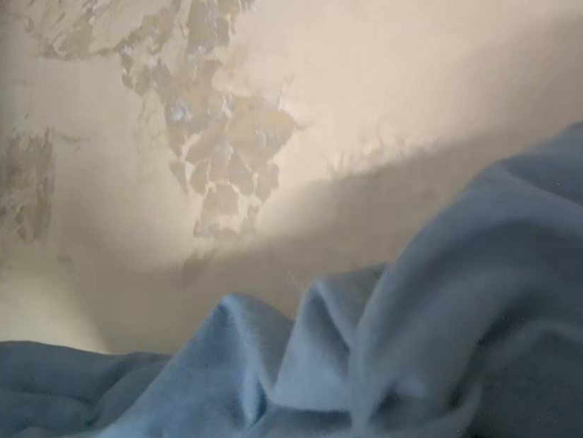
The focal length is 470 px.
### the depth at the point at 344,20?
23.6 centimeters.

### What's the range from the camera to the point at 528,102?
17.4 centimeters.

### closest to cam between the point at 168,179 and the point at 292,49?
The point at 292,49.

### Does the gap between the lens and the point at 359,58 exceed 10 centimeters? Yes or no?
Yes.

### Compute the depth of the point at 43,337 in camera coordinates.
40.6 centimeters.

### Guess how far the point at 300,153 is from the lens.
25.4 centimeters.

